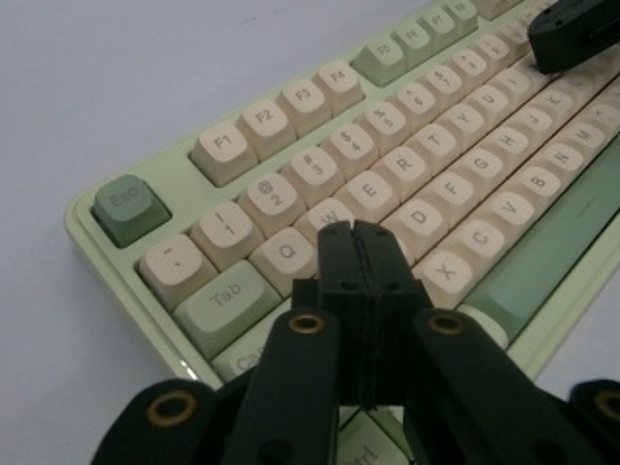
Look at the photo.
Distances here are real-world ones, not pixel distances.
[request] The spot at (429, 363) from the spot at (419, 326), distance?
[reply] 0.3 inches.
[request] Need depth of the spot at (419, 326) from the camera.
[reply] 2.6 inches.
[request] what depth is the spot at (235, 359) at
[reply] 4.5 inches.
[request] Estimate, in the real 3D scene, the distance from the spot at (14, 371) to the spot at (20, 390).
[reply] 0.3 inches.
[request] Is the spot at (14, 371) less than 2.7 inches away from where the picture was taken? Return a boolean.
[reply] False
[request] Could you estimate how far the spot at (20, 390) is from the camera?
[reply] 5.3 inches.
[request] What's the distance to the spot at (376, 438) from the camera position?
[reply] 4.2 inches.
